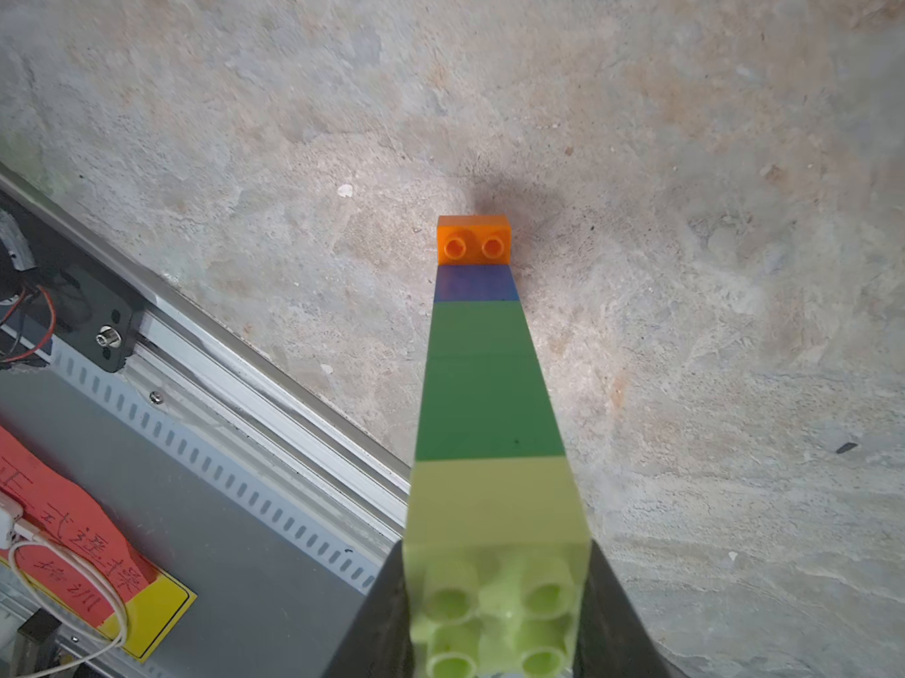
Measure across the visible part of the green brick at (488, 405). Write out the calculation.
Real span ≈ 3.0 cm
Edges: (421, 408), (550, 404)
Apparent span = √((550 - 421)² + (408 - 404)²) = 129 px
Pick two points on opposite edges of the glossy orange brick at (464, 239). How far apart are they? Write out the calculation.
Real span ≈ 3.0 cm
Edges: (437, 240), (509, 239)
Apparent span = √((509 - 437)² + (240 - 239)²) = 72 px
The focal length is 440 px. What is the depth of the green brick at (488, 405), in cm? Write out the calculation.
Distance from the camera = focal length · real span / apparent span = 440 · 3.0 / 129 = 10.2 cm
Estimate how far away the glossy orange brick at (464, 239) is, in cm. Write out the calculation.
Distance from the camera = focal length · real span / apparent span = 440 · 3.0 / 72 = 18.3 cm
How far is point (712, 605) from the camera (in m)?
0.294
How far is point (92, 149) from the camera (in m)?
0.262
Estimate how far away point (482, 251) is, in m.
0.186
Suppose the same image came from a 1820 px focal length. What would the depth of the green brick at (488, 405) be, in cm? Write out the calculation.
Distance from the camera = focal length · real span / apparent span = 1820 · 3.0 / 129 = 42.3 cm
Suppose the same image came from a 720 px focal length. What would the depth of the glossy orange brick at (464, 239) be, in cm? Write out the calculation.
Distance from the camera = focal length · real span / apparent span = 720 · 3.0 / 72 = 30.0 cm
